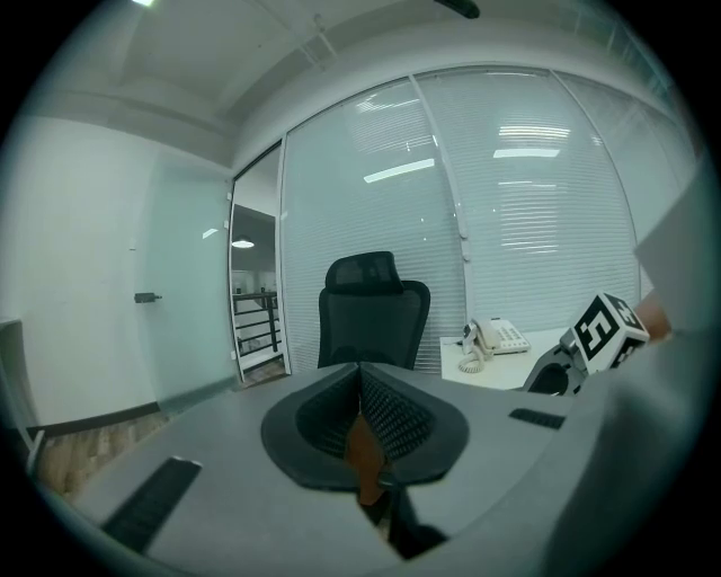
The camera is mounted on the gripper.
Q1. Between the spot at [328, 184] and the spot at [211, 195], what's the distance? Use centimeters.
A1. 156.6 cm

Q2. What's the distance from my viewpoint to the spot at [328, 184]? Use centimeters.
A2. 98.4 cm

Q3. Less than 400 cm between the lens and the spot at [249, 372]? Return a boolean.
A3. true

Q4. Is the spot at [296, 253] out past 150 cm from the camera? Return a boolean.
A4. false

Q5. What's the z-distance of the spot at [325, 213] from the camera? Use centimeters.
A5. 99.5 cm

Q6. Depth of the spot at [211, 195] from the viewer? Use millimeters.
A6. 1409 mm

